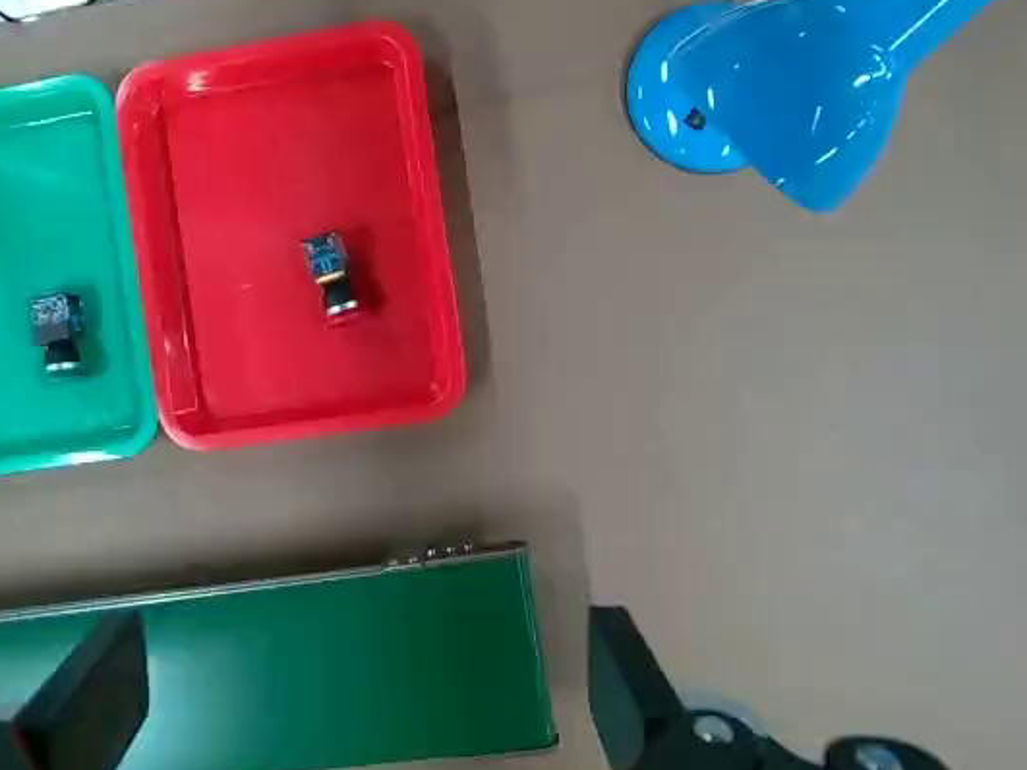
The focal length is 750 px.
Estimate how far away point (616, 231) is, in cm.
62.9
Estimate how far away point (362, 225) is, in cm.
64.5
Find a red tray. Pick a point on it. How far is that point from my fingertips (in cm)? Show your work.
Where the fingertips would meet: pixel (373, 612), depth: about 15.6 cm
Red tray: pixel (271, 144), depth: about 65.1 cm
Ahead = object depth - fingertip depth = 65.1 - 15.6 = 49.5 cm
Right of the fingertips: about -11.6 cm
Down from the fingertips: about -23.3 cm
Total distance = sqrt(ahead^2 + right^2 + down^2) = sqrt(49.5^2 + (-11.6)^2 + (-23.3)^2) = 55.9 cm
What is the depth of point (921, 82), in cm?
60.5
